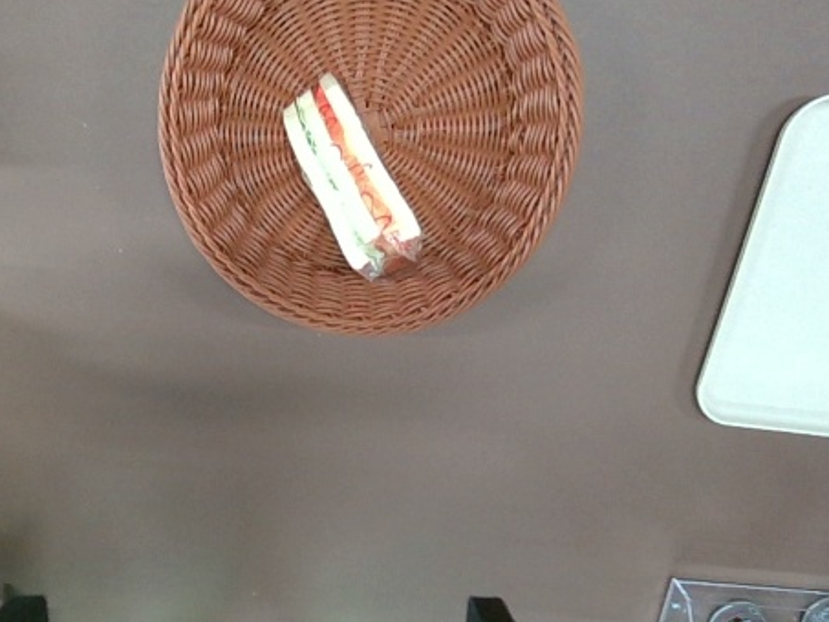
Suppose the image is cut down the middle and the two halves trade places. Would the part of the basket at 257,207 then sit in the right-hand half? Yes
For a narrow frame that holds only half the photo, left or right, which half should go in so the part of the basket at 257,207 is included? Left
